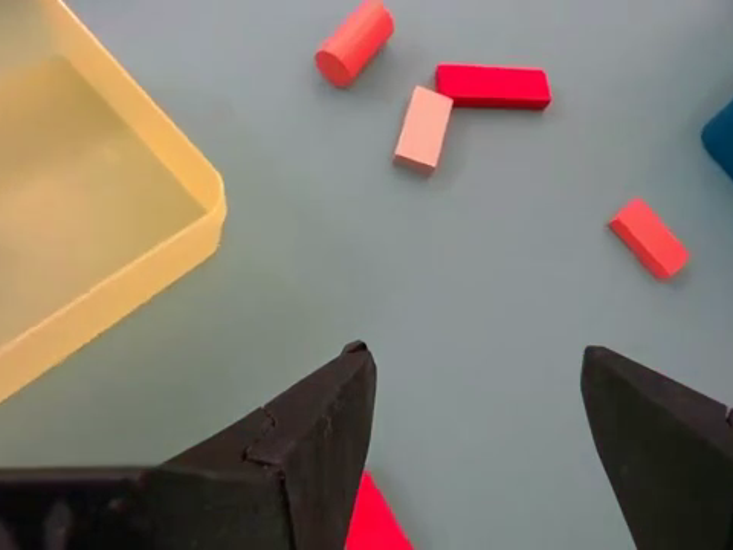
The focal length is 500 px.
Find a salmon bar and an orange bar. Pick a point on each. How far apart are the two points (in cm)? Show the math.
Salmon bar: at (423, 126), depth ≈ 34.9 cm
Orange bar: at (646, 239), depth ≈ 37.4 cm
Difference across the image ≈ 18.5 cm
Depth difference = 37.4 − 34.9 = 2.5 cm
Total distance = √(difference across the image² + depth difference²) = √(18.5² + 2.5²) = 18.7 cm
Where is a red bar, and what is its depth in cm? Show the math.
Pixel: (492, 87)
Edge pixels: (492, 107), (493, 66)
Size in pixels = √((493 − 492)² + (107 − 66)²) = 41 px
Real size ≈ 3.3 cm
Depth = focal length × real size ÷ size in pixels = 500 × 3.3 ÷ 41 = 40.2 cm
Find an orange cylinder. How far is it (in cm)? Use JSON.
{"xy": [351, 43], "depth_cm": 34.0}
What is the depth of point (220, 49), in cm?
34.2
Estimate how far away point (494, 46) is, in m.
0.404
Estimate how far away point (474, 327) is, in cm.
33.3
